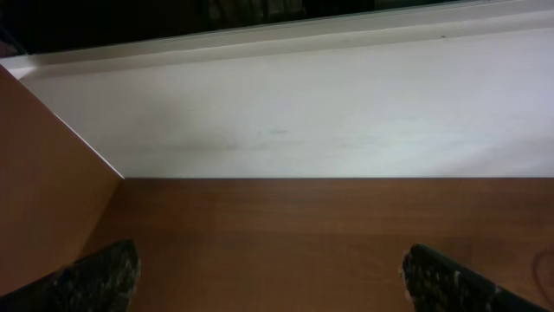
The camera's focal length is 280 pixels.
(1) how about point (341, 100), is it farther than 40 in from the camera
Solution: no
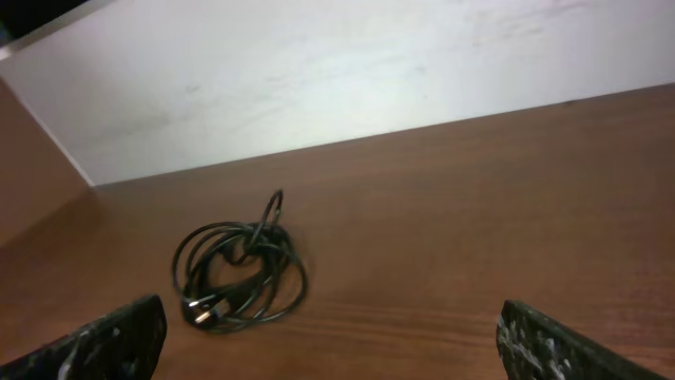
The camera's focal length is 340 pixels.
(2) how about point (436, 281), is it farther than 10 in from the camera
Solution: yes
